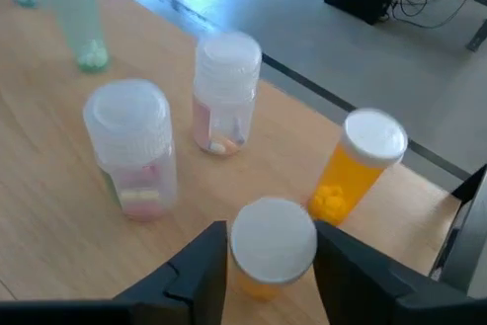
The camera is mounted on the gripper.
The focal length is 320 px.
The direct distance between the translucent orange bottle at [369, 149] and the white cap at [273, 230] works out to 6 cm.
